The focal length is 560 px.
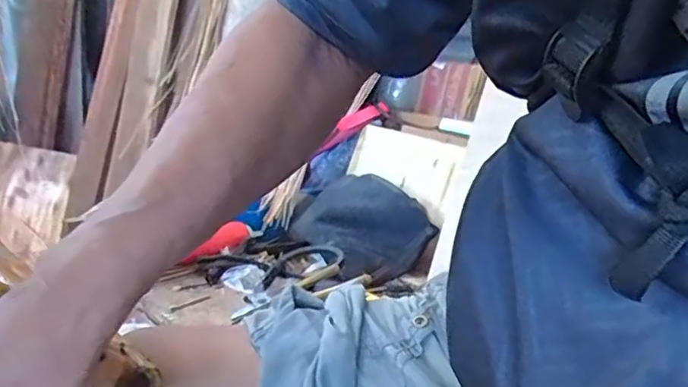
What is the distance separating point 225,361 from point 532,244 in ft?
0.82

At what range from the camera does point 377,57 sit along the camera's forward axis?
0.31 m

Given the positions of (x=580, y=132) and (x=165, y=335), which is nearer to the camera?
(x=580, y=132)

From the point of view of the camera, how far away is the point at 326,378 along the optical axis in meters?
0.36

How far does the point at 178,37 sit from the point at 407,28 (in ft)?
4.44

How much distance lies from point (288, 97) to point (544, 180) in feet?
0.46

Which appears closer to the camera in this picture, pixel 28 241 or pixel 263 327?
pixel 263 327

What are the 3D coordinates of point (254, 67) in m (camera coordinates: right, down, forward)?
(-0.048, -0.068, 0.303)

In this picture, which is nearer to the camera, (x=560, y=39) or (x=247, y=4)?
(x=560, y=39)

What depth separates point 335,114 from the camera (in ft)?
1.14

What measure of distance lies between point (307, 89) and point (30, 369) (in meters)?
0.19

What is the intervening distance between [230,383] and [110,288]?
7.18 inches

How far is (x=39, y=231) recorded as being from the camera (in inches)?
70.15

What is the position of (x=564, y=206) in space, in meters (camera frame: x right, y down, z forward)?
(0.098, 0.006, 0.250)

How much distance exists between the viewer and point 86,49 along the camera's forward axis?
1.84m

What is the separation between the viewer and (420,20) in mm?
298

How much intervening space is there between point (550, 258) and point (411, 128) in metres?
0.80

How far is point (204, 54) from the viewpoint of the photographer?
147.9cm

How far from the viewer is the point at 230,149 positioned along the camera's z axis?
0.29 meters

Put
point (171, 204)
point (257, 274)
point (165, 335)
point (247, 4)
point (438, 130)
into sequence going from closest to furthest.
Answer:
point (171, 204) < point (165, 335) < point (257, 274) < point (438, 130) < point (247, 4)

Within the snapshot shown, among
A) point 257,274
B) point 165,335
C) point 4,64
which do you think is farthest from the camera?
point 4,64

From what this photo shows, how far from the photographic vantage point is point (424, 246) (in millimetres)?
902

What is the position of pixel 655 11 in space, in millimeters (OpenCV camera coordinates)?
(103, -60, 185)
